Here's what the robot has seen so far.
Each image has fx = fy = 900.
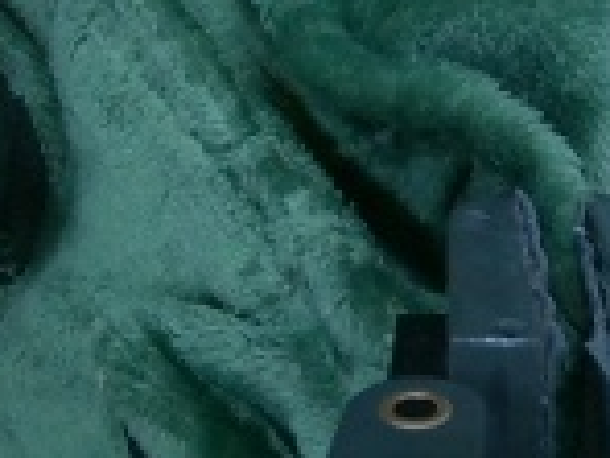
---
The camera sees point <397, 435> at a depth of 7 centimetres.
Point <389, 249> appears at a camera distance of 12 centimetres.
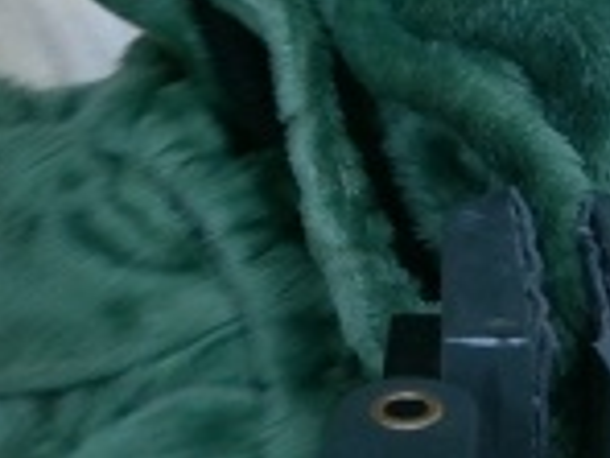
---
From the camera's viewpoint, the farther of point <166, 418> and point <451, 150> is point <166, 418>.
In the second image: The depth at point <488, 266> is 9 centimetres.
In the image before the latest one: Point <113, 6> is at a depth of 14 centimetres.
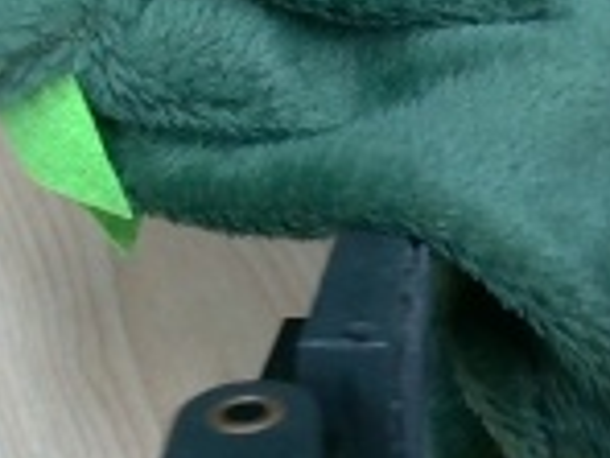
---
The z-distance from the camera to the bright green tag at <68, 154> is 11 centimetres.
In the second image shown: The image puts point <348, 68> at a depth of 13 centimetres.
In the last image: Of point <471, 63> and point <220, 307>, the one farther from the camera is point <220, 307>.
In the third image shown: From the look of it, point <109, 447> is 15 centimetres from the camera.
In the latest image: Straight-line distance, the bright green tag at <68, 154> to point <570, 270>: 6 centimetres.
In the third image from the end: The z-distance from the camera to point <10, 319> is 17 centimetres.
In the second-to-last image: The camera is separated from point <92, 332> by 18 centimetres.
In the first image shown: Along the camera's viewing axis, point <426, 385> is 7 centimetres out.
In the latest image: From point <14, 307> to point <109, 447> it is 3 centimetres.
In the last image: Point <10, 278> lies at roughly 17 centimetres from the camera.
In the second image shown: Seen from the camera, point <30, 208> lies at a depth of 18 centimetres.
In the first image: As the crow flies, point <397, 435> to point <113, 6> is 10 centimetres.
